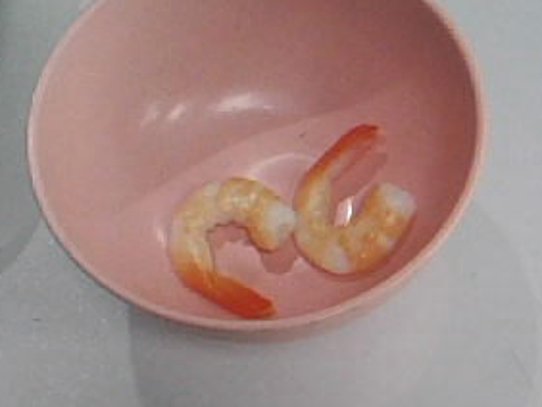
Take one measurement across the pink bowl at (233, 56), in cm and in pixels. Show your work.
Actual size ≈ 13.2 cm
Edge pixels: (32, 116), (482, 153)
Apparent size = √((482 − 32)² + (153 − 116)²) = 452 px
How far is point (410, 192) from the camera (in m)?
0.311
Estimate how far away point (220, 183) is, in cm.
32.4
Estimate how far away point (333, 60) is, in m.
0.324
